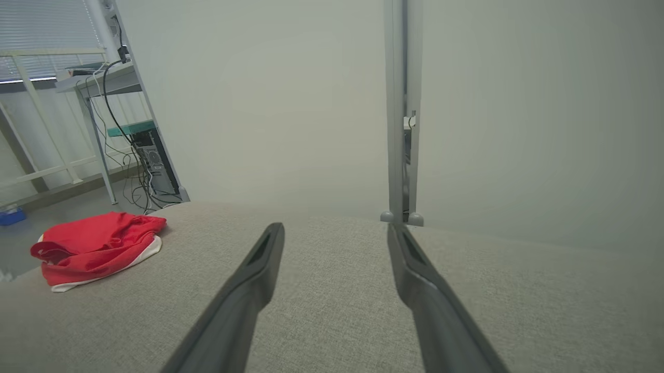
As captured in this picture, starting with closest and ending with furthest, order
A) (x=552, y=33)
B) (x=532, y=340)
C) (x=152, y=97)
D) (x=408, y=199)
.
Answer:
(x=532, y=340)
(x=552, y=33)
(x=408, y=199)
(x=152, y=97)

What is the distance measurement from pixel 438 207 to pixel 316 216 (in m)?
0.33

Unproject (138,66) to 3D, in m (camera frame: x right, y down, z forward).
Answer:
(-0.709, -0.514, 0.914)

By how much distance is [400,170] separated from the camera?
62.8 centimetres

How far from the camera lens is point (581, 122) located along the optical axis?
0.43 m

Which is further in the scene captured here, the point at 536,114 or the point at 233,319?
the point at 536,114

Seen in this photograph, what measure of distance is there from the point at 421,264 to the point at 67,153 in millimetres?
2637

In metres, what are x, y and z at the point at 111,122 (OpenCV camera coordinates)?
(-1.381, -0.534, 1.569)

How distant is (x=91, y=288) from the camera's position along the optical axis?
0.32m

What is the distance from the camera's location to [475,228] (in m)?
0.60

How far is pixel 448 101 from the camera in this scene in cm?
51.9

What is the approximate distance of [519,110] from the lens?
46.6 centimetres

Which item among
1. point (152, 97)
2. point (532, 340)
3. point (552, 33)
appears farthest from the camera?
point (152, 97)

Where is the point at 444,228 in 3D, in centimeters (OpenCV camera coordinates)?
(27.9, 5.3, 63.7)

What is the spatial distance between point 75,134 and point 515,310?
8.749ft

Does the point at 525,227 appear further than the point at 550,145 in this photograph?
Yes

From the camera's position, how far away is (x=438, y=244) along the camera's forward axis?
331mm

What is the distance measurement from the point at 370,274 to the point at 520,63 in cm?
46.3

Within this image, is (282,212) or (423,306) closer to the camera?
(423,306)

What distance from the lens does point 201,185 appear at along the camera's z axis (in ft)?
3.43

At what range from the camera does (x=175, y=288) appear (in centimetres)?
29.7

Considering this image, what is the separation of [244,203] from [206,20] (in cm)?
56.8

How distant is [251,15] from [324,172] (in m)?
0.43
